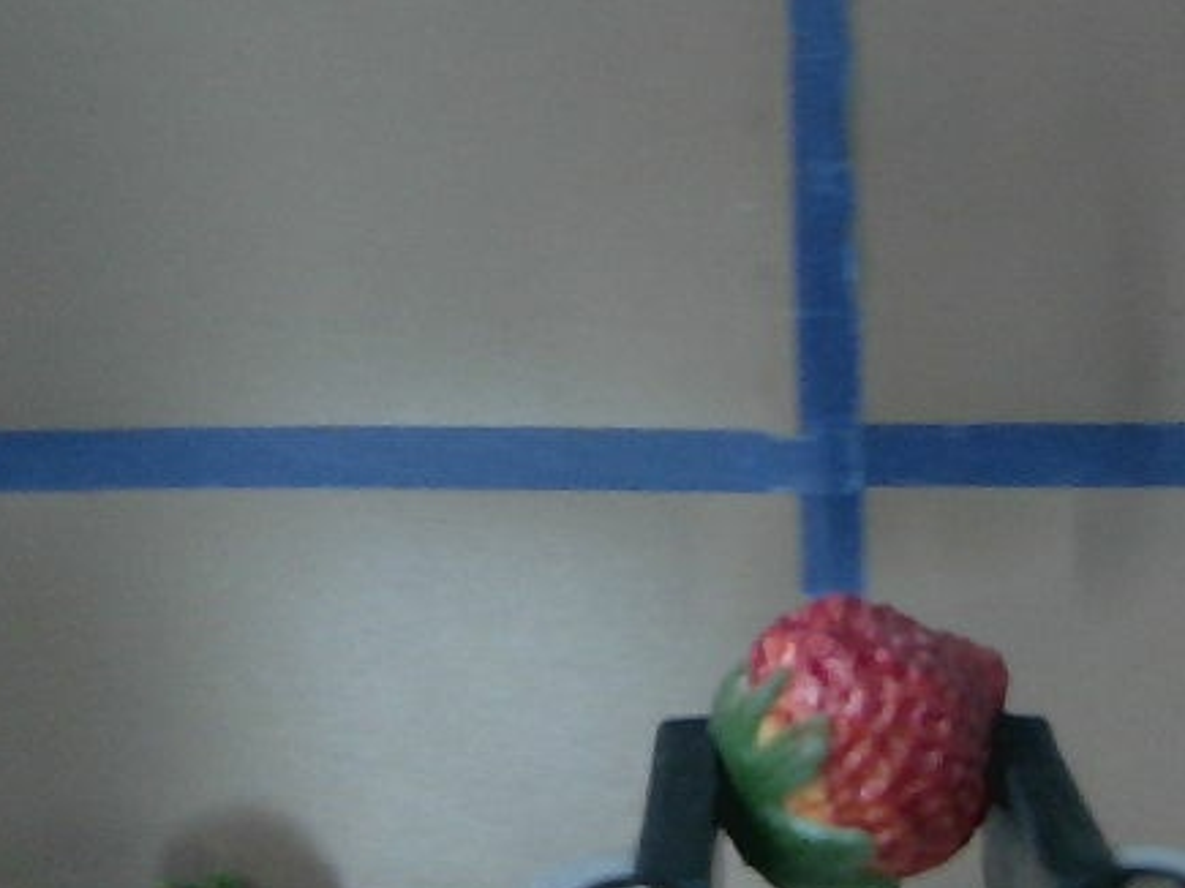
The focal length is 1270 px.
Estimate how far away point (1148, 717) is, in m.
0.194
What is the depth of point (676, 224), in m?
0.188
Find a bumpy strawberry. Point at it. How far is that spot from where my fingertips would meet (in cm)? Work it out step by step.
Where the fingertips would meet: at (852, 797), depth ≈ 16.0 cm
Bumpy strawberry: at (851, 725), depth ≈ 13.2 cm
Ahead = object depth - fingertip depth = 13.2 - 16.0 = -2.8 cm
Right of the fingertips ≈ -0.2 cm
Down from the fingertips ≈ -1.8 cm
Straight-line distance = √(ahead² + right² + down²) = √((-2.8)² + (-0.2)² + (-1.8)²) = 3.3 cm
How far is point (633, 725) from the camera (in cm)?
19.9
